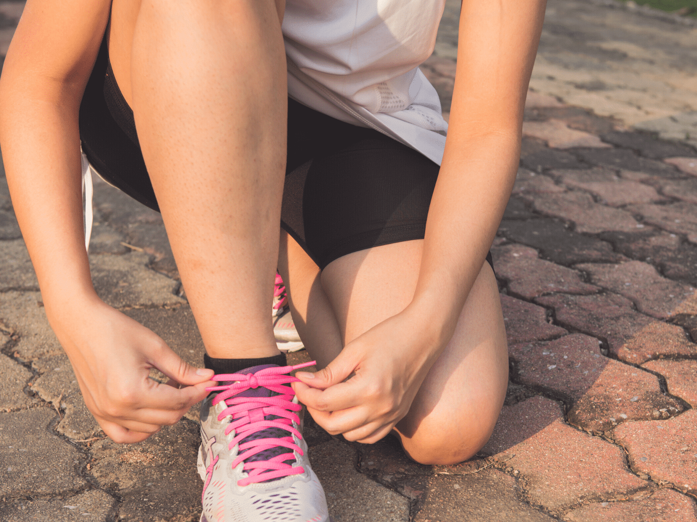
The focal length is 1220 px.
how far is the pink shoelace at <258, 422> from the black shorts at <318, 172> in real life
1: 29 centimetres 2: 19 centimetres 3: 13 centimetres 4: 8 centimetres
1
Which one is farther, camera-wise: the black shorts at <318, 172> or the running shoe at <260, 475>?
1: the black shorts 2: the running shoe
1
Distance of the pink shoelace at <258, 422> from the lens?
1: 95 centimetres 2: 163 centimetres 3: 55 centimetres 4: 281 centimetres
1
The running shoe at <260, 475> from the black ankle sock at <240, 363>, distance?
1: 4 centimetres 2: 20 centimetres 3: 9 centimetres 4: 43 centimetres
3
